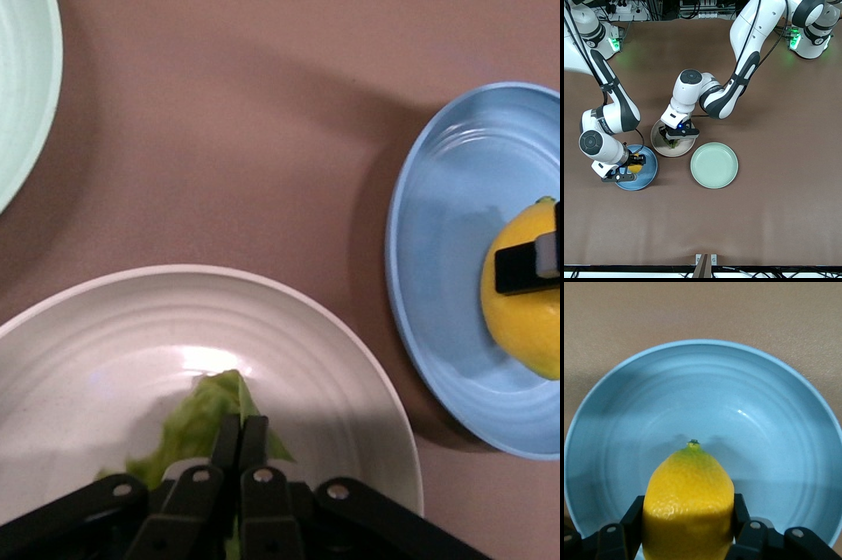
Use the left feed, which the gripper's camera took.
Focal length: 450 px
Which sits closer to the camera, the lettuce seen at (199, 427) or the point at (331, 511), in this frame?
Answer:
point at (331, 511)
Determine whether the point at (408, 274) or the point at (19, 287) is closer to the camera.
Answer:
point at (19, 287)
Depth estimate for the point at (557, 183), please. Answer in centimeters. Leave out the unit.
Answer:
27.3
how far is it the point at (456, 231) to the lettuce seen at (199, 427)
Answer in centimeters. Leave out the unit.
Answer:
16.7
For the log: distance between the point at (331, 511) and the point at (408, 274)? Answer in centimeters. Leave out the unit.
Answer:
14.5
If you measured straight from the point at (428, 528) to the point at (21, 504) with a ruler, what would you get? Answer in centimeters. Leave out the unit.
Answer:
13.7
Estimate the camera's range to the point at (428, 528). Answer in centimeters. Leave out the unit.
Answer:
9.8
